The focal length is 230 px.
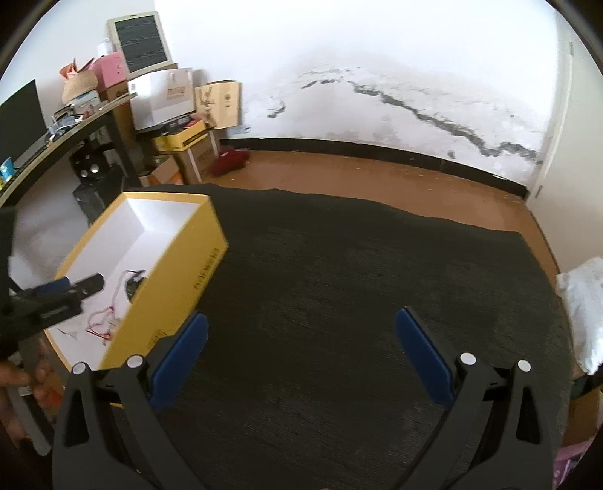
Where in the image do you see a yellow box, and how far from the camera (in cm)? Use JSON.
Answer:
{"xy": [177, 271], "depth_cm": 26.2}

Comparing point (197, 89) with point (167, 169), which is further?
point (197, 89)

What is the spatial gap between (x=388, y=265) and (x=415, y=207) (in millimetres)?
945

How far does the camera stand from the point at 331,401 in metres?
0.218

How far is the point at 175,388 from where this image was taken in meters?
0.068

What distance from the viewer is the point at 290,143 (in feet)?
5.050

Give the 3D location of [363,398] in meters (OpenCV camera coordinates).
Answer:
(0.069, 0.173, 0.216)

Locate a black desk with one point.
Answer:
(75,124)

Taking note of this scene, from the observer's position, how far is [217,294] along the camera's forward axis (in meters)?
0.321

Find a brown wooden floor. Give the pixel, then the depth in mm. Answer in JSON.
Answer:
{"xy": [377, 173], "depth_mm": 1342}

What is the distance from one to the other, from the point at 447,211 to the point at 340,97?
0.933m

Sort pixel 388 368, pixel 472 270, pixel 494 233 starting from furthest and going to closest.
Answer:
1. pixel 494 233
2. pixel 472 270
3. pixel 388 368

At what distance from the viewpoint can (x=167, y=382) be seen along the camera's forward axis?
0.209ft

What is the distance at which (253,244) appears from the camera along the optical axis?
0.386 m

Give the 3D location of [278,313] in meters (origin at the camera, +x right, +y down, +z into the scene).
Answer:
(-0.032, 0.088, 0.299)

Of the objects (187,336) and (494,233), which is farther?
(494,233)

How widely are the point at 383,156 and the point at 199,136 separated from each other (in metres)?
1.206

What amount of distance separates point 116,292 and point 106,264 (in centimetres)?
6.8

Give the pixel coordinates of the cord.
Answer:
[100,320]

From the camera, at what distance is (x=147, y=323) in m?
0.210

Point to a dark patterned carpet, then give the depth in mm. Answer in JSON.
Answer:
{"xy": [339, 283], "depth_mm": 326}

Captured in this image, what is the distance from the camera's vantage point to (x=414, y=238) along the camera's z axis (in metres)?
0.374

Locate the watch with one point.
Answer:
(134, 287)
